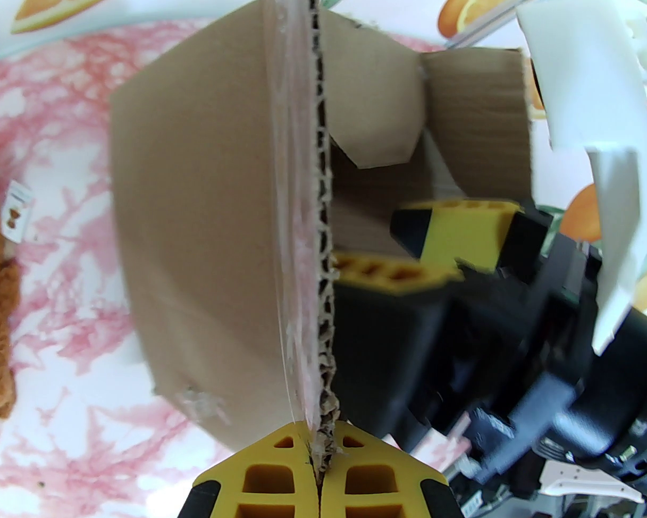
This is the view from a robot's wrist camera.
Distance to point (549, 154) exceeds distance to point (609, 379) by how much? 499 millimeters
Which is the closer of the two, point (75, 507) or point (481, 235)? Point (481, 235)
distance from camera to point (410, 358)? 86 millimeters
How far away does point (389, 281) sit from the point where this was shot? 95 millimeters
